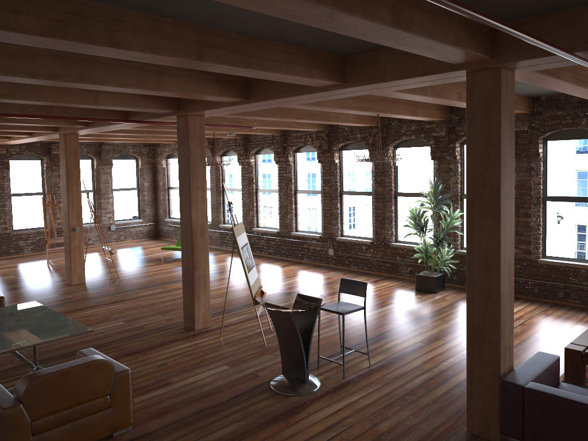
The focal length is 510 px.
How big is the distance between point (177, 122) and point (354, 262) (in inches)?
220

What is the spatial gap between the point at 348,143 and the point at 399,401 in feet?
23.5

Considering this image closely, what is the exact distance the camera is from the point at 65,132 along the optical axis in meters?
9.95

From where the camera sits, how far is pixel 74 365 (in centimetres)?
419

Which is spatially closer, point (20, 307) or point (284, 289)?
point (20, 307)

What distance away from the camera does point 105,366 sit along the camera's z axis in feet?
14.3

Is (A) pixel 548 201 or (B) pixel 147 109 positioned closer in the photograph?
(B) pixel 147 109

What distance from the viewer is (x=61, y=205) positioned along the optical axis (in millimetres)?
14916

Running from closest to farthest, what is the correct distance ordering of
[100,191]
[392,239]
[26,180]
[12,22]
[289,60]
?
1. [12,22]
2. [289,60]
3. [392,239]
4. [26,180]
5. [100,191]

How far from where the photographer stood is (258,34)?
405 cm

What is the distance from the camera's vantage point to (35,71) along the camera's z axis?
4.33 m

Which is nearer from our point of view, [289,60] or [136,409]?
[289,60]

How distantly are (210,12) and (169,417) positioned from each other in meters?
3.63

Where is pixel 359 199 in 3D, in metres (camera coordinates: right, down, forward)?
(1.45, 0.06, 11.30)

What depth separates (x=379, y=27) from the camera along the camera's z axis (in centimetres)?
293

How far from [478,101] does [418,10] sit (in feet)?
4.30

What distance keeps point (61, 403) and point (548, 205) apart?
25.3 ft

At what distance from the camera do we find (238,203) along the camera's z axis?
1432 centimetres

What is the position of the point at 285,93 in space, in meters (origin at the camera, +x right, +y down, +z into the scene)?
(-0.09, -1.13, 5.56)

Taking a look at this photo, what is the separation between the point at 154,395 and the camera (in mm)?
5261

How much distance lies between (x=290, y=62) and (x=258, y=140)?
886 centimetres

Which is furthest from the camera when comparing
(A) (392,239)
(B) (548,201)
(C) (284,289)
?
(A) (392,239)

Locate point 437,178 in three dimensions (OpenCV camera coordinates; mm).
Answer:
(2537, -320, 8971)
